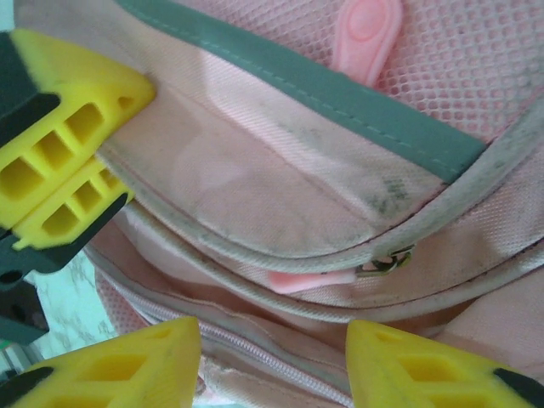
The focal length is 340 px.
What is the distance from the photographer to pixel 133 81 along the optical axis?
0.105m

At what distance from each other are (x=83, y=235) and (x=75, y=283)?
0.266m

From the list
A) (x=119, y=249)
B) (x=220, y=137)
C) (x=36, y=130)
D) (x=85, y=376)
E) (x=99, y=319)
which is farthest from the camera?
(x=99, y=319)

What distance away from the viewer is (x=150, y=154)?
0.357 feet

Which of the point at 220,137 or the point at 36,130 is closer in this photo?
the point at 36,130

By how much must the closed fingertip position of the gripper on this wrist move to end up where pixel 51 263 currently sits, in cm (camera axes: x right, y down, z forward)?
(-7.3, -1.7, 1.5)

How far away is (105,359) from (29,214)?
2.09 inches

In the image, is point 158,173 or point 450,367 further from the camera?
point 158,173

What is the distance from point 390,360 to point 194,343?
0.050m

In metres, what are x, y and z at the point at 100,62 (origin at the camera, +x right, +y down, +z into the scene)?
(-0.052, -0.044, 0.101)

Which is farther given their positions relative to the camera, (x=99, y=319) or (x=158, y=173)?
(x=99, y=319)

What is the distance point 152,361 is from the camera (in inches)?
2.63

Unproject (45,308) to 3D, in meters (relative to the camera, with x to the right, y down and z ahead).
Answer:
(-0.247, 0.111, 0.362)

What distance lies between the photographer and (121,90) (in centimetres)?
10.0

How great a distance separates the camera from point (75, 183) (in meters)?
0.103

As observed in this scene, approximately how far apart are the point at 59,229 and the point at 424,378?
0.111m

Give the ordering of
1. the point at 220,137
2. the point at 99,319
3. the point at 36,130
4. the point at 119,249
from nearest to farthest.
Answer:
the point at 36,130 → the point at 220,137 → the point at 119,249 → the point at 99,319

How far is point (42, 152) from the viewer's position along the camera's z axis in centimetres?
9.2

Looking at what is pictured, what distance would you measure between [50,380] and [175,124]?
78 mm

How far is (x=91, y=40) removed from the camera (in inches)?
4.72

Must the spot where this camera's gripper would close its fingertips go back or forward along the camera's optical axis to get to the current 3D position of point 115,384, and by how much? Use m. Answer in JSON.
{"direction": "back", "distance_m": 0.034}

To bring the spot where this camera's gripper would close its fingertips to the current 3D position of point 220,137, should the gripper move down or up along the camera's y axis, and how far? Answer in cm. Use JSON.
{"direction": "up", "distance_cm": 5.8}

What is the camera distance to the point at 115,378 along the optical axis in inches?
2.86

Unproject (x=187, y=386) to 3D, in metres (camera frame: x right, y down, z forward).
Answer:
(-0.021, 0.045, 0.083)

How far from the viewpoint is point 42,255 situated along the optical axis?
0.343 feet

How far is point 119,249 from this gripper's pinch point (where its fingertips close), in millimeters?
85

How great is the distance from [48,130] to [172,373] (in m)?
0.070
